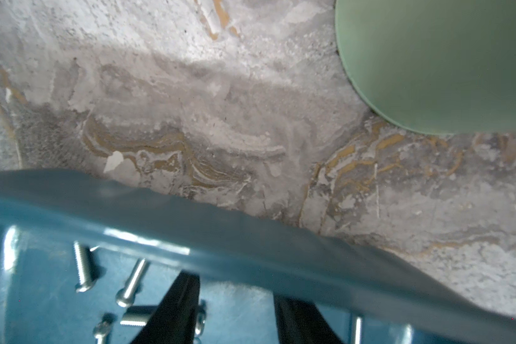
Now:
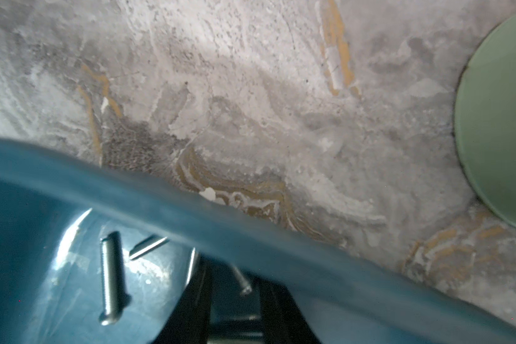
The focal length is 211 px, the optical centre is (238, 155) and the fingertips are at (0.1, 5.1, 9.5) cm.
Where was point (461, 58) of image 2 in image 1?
out of view
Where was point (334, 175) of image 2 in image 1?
[228, 116]
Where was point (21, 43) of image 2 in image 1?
out of view
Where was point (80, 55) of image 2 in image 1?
out of view
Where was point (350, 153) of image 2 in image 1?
[239, 92]
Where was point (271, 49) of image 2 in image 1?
[146, 8]
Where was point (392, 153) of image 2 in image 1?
[280, 83]
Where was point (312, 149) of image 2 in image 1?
[203, 96]
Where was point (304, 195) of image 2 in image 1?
[203, 140]
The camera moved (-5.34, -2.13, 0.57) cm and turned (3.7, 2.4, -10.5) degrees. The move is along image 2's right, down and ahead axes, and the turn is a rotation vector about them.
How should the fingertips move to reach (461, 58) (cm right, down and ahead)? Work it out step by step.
Same point in image 1: out of view, so can't triangulate
Depth by eye ~ 10.2 cm
Right of the camera ~ 10.8 cm
Down from the camera ~ -4.4 cm
From the fingertips = (right, down, depth) - fingertips = (10.8, -4.4, 10.2) - (0.1, 5.1, 9.5) = (10.7, -9.5, 0.7) cm
Between the fingers? no
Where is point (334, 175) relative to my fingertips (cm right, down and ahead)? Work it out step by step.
Same point in image 1: (228, 116)
Lens distortion: small
Without the rotation = (228, 116) rotated by (-3.7, -2.4, 10.5) degrees = (225, 128)
Shift in x = 225 - 334 = -109 px
Pixels from centre = 225 - 238 = -13 px
Depth = (focal length * move right - pixels from centre * move ahead) / shift = (211 * (-5.34) - (-13) * 0.57) / (-109) = (-1126.74 - (-7.41)) / (-109) = -1119.33 / (-109) = 10.3 cm
Right of the camera = (x - centre x) * depth / focal length = (334 - 238) * 10.3 / 211 = 4.7 cm
Down from the camera = (y - centre y) * depth / focal length = (175 - 155) * 10.3 / 211 = 1.0 cm
From the fingertips = (right, down, depth) - fingertips = (4.7, 1.0, 10.3) - (0.1, 5.1, 9.5) = (4.6, -4.1, 0.8) cm
Between the fingers? no
